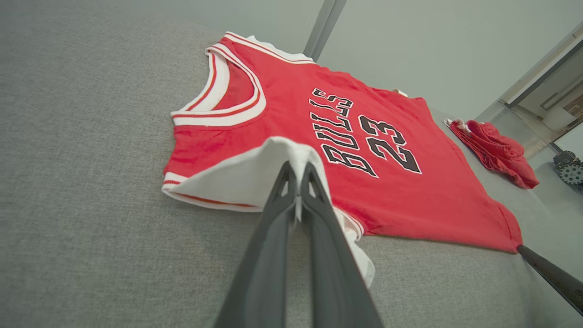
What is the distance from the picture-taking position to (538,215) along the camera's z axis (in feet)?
1.257

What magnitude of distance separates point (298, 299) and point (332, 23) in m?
0.731

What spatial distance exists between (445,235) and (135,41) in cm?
40.2

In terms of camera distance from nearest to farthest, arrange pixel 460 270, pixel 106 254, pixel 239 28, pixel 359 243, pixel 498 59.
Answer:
pixel 106 254
pixel 359 243
pixel 460 270
pixel 239 28
pixel 498 59

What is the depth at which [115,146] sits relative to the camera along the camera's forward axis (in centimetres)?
16.1

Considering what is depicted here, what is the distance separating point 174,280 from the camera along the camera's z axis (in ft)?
0.427

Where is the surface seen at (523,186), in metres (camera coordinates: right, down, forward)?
(0.452, 0.057, 0.416)

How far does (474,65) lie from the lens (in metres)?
0.865

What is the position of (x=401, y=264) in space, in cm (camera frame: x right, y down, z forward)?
(9.9, 9.6, 19.6)

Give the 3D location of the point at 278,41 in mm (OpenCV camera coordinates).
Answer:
(-40, -348, 672)

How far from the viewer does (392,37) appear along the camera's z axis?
28.78 inches

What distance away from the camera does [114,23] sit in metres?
0.261

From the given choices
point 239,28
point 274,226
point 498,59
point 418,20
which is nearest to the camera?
point 274,226

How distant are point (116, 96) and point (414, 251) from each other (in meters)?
0.304

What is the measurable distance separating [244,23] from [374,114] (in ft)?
1.600

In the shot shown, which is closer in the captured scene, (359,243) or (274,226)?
(274,226)

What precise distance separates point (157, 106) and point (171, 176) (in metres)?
0.084

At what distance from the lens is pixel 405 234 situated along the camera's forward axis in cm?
21.1

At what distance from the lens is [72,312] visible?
105 mm

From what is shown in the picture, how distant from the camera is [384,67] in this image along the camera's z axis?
81.1 centimetres

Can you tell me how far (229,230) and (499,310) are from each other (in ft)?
0.951

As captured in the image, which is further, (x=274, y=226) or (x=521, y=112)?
(x=521, y=112)

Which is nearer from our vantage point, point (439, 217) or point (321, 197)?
point (321, 197)
